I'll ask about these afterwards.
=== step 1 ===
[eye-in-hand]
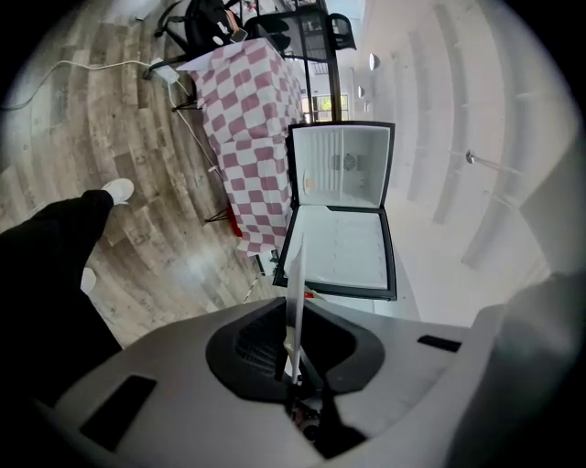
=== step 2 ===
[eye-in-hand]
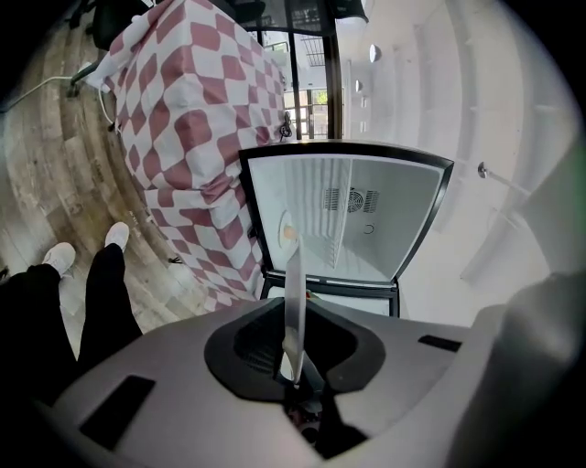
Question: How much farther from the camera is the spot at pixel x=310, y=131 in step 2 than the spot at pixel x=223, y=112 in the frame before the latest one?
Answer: 277 mm.

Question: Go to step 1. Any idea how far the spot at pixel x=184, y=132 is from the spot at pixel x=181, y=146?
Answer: 102 mm.

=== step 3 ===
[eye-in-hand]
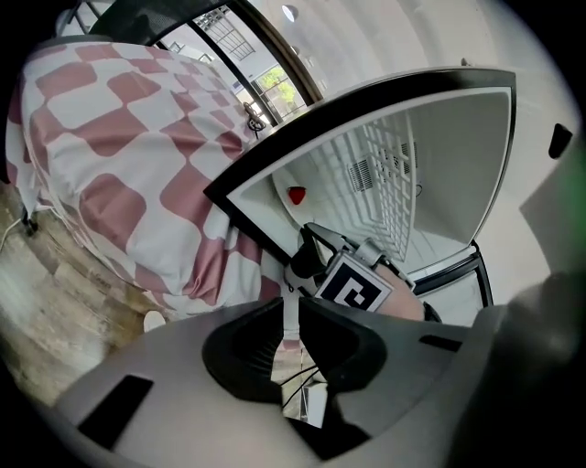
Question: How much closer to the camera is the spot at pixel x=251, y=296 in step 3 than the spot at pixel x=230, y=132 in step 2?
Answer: 74 mm.

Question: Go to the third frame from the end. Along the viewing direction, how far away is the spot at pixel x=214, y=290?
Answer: 1105 mm.

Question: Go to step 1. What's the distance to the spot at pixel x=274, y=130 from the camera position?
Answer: 458 mm.

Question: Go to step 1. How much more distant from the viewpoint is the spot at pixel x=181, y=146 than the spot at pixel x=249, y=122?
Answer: 222 mm.

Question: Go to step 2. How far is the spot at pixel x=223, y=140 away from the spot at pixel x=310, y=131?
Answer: 694 mm.

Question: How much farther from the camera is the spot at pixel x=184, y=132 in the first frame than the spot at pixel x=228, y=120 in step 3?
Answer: 392 mm.

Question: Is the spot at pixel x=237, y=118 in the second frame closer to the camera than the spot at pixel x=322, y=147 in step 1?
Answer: Yes.

